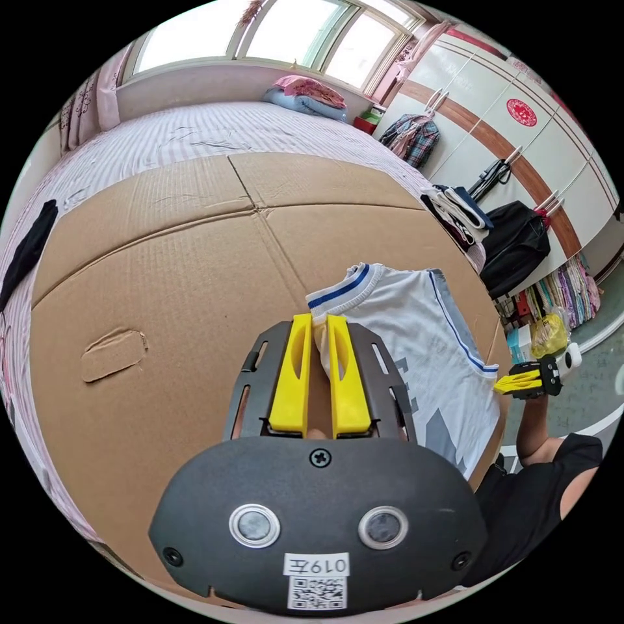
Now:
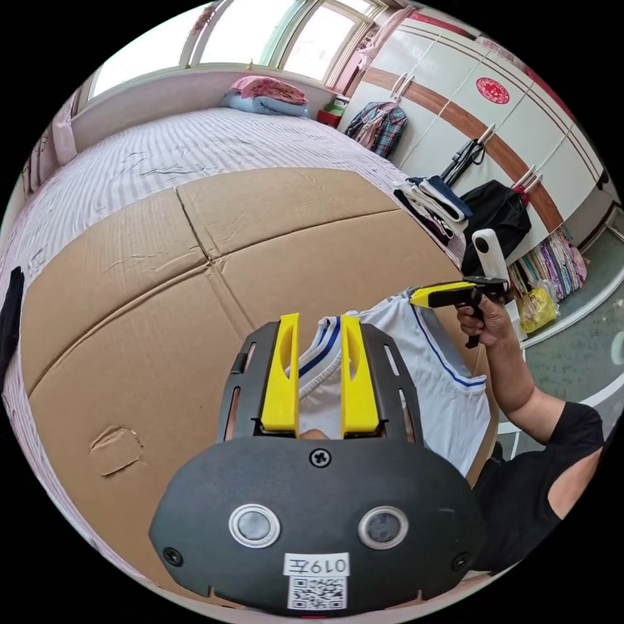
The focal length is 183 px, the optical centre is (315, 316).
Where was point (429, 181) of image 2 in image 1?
[454, 189]
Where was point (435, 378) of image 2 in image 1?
[451, 350]
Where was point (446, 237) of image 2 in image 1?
[466, 243]
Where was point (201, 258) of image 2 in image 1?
[249, 205]
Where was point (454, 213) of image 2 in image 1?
[475, 220]
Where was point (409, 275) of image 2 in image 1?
[429, 260]
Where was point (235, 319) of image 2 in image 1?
[274, 252]
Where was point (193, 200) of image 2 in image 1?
[244, 166]
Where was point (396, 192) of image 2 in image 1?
[422, 197]
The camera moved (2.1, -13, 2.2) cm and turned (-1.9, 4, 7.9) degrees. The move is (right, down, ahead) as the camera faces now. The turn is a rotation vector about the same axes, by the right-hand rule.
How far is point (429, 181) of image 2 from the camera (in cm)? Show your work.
In image 1: (454, 189)
Lens distortion: too large to triangulate
Depth ≈ 82.7 cm
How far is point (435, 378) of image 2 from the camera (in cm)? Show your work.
In image 1: (451, 350)
Lens distortion: too large to triangulate
Depth ≈ 38.9 cm
